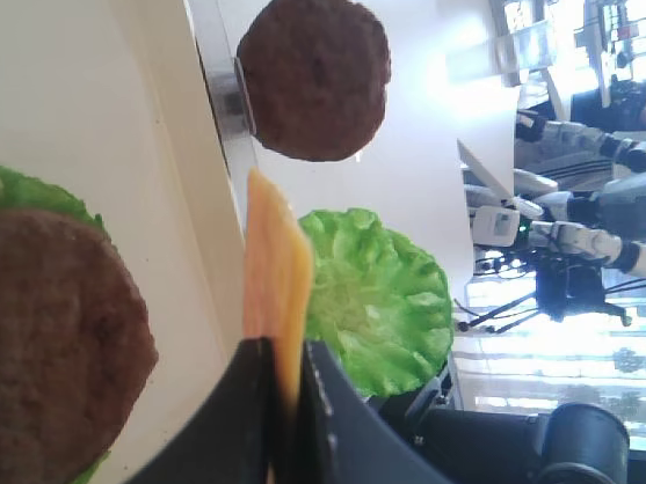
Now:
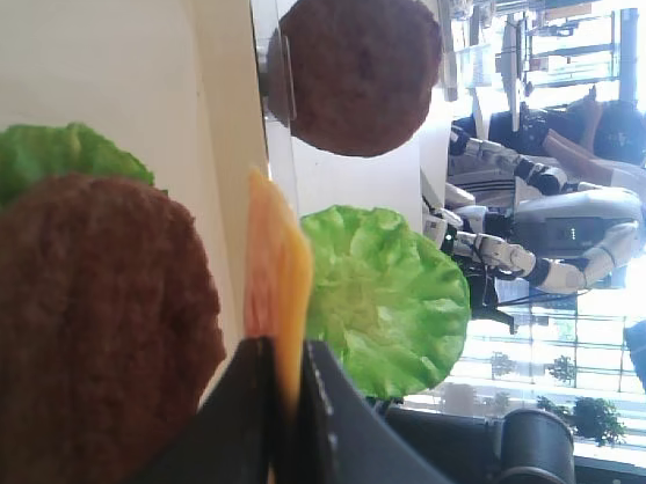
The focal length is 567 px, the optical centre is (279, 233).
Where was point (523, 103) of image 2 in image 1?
[614, 76]
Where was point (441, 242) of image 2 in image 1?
[514, 234]
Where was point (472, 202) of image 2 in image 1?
[554, 188]
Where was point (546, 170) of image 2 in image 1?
[636, 146]
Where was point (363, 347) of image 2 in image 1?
[357, 346]
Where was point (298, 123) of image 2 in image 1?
[267, 136]
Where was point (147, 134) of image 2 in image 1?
[102, 164]
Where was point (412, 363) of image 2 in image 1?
[405, 358]
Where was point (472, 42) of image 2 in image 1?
[536, 20]
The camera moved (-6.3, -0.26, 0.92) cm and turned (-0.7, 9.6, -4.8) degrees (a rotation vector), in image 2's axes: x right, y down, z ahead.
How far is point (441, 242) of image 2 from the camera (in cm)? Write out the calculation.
Match in image 1: (514, 234)
Lens distortion: small
Corrected for the turn = (514, 234) rotated by (0.7, -9.6, 4.8) degrees = (409, 242)
Parallax in x = 409 - 441 = -32 px
Pixels from centre = 409 - 279 = 130 px
Depth = (focal length × move right - pixels from centre × move ahead) / parallax = (567 × (-6.3) - 130 × 0.92) / (-32) = (-3572.1 - 119.6) / (-32) = -3691.7 / (-32) = 115.4 cm
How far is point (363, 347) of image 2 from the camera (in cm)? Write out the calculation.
Match in image 1: (357, 346)
Lens distortion: small
Corrected for the turn = (357, 346) rotated by (0.7, -9.6, 4.8) degrees = (252, 340)
Parallax in x = 252 - 363 = -111 px
Pixels from centre = 252 - 279 = -27 px
Depth = (focal length × move right - pixels from centre × move ahead) / parallax = (567 × (-6.3) - (-27) × 0.92) / (-111) = (-3572.1 - (-24.84)) / (-111) = -3547.26 / (-111) = 32.0 cm
